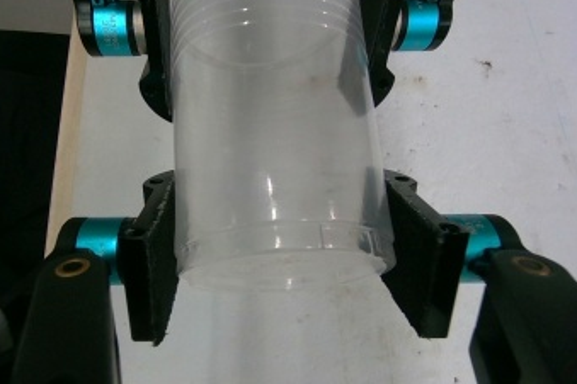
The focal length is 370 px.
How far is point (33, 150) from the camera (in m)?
0.360
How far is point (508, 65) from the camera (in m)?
0.244
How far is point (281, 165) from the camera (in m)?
0.073
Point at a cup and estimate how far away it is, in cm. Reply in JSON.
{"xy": [276, 162], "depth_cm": 7.3}
